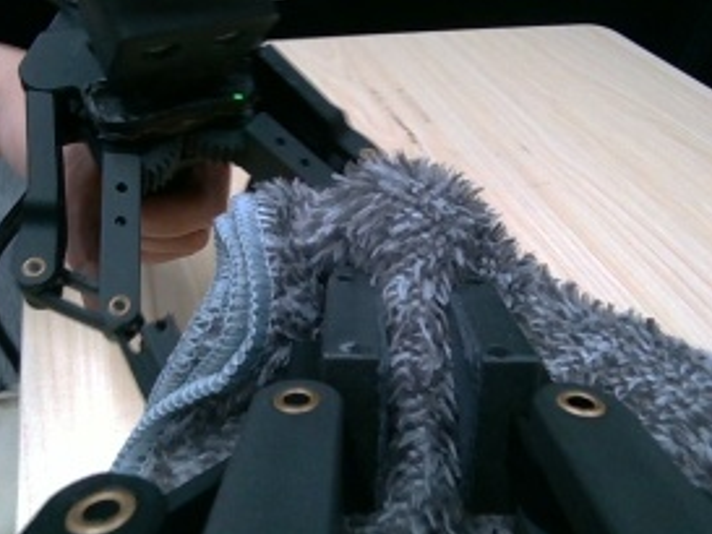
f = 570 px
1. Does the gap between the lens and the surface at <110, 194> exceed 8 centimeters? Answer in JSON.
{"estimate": true}
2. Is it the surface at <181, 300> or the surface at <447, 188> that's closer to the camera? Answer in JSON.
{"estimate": "surface at <447, 188>"}
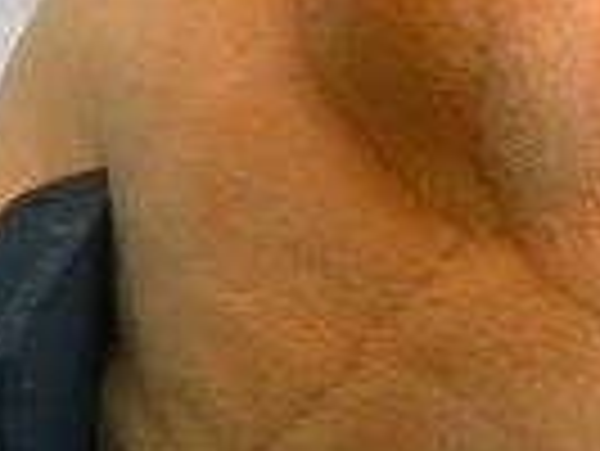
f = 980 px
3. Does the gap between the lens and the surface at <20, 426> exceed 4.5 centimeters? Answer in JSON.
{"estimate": true}
